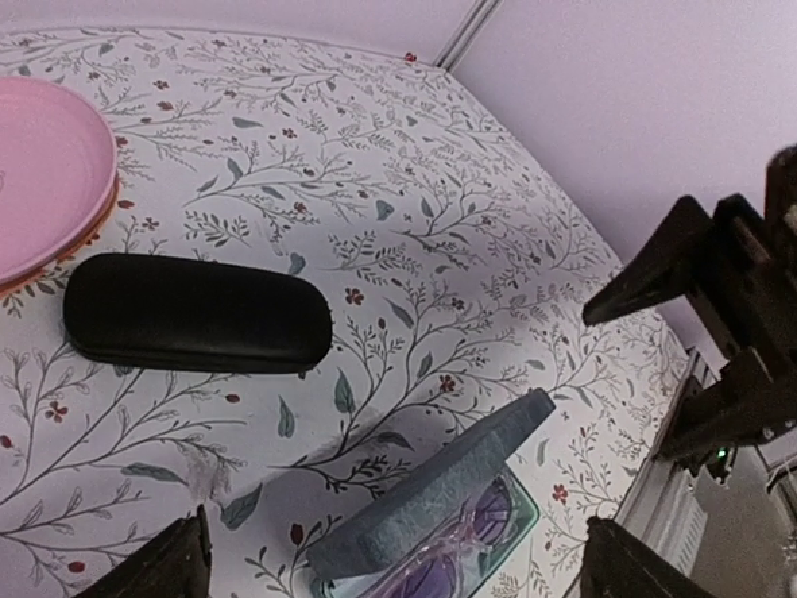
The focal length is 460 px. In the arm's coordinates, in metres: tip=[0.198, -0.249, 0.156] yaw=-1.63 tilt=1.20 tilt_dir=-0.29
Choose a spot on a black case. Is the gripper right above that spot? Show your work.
Black case: pixel (136, 309)
Spot straight below the gripper: (242, 589)
Error right in the image ≈ -0.086 m
Error up in the image ≈ 0.121 m
Image right, in the arm's axes = (cos(yaw), sin(yaw)) = (cos(-1.63), sin(-1.63)) = (-0.059, -0.998)
Image up, in the arm's axes = (-sin(yaw), cos(yaw)) = (0.998, -0.059)
Move = error right * image right + error up * image up = -0.086 * (-0.059, -0.998) + 0.121 * (0.998, -0.059) = (0.126, 0.079) m
Target = tip + move = (0.198, -0.249) + (0.126, 0.079) = (0.324, -0.170) m
Length of the move = sqrt(0.126^2 + 0.079^2) = 0.149 m
Lined up (within 0.02 m)? 0.149 >= 0.02, so no
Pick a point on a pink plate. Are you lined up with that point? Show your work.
Pink plate: pixel (41, 155)
Spot straight below the gripper: (242, 589)
Error right in the image ≈ -0.205 m
Error up in the image ≈ 0.220 m
Image right, in the arm's axes = (cos(yaw), sin(yaw)) = (cos(-1.63), sin(-1.63)) = (-0.059, -0.998)
Image up, in the arm's axes = (-sin(yaw), cos(yaw)) = (0.998, -0.059)
Move = error right * image right + error up * image up = -0.205 * (-0.059, -0.998) + 0.220 * (0.998, -0.059) = (0.232, 0.192) m
Target = tip + move = (0.198, -0.249) + (0.232, 0.192) = (0.430, -0.057) m
Length of the move = sqrt(0.232^2 + 0.192^2) = 0.301 m
Lined up (within 0.02 m)? 0.301 >= 0.02, so no
